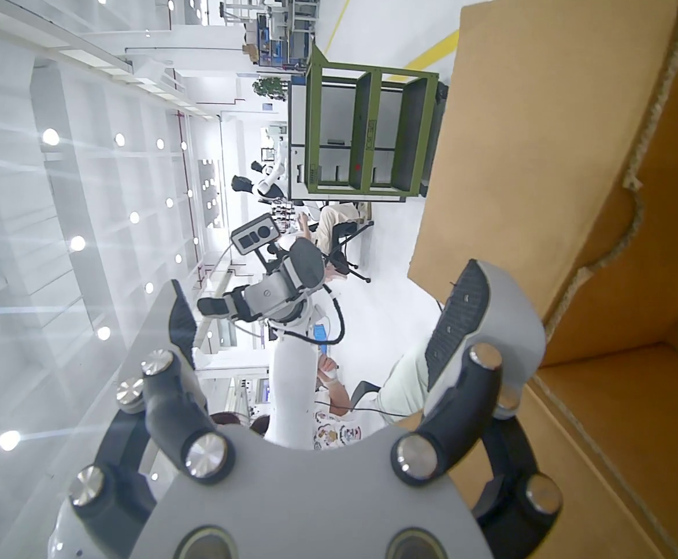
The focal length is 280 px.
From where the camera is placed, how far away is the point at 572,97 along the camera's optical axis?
133 mm

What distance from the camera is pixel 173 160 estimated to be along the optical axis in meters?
5.20

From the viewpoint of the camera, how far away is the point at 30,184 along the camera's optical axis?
277.6 cm

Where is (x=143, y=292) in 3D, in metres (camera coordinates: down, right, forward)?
(0.234, -3.509, 4.662)

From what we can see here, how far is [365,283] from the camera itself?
2770mm

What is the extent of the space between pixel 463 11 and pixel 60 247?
4.89 meters

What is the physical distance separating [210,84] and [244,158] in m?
1.51

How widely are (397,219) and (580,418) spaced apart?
199.0cm

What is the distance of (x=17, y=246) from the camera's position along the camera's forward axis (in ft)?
8.89

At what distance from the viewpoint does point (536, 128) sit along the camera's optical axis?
0.15 m

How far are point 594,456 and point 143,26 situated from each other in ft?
20.62

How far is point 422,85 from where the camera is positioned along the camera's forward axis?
1303 mm

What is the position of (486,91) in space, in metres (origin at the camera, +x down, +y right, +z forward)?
(-0.117, 0.092, 0.163)

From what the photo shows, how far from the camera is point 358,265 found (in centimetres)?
298.3

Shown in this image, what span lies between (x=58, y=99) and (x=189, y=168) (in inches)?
104.62

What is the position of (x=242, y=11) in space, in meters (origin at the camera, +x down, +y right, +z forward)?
(-4.399, -1.582, 3.977)

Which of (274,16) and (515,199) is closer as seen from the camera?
(515,199)

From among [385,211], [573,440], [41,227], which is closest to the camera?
[573,440]

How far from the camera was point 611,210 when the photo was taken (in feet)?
0.47

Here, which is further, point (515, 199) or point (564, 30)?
point (515, 199)

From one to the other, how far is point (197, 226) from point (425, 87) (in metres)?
5.87

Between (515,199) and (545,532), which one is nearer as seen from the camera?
(545,532)

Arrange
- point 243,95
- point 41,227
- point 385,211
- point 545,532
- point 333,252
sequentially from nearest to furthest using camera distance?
point 545,532 → point 385,211 → point 333,252 → point 41,227 → point 243,95
